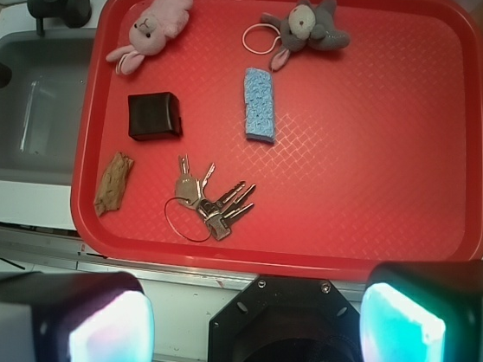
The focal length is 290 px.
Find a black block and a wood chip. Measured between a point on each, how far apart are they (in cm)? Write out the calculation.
Black block: at (155, 116), depth ≈ 29.5 cm
Wood chip: at (115, 184), depth ≈ 30.3 cm
Offset in the image plane ≈ 8.4 cm
Depth offset = 30.3 - 29.5 = 0.8 cm
Distance = √(offset in the image plane² + depth offset²) = √(8.4² + 0.8²) = 8.4 cm
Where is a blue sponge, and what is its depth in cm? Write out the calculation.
Location: (260, 105)
Edge pixels: (258, 69), (260, 140)
Size in pixels = √((260 - 258)² + (140 - 69)²) = 71 px
Physical size ≈ 7.5 cm
Depth = focal length × physical size / size in pixels = 290 × 7.5 / 71 = 30.6 cm
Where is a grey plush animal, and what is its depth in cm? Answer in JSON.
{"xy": [305, 27], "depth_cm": 27.8}
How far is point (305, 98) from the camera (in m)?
0.310
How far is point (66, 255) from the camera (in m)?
0.319
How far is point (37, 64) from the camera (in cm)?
34.6
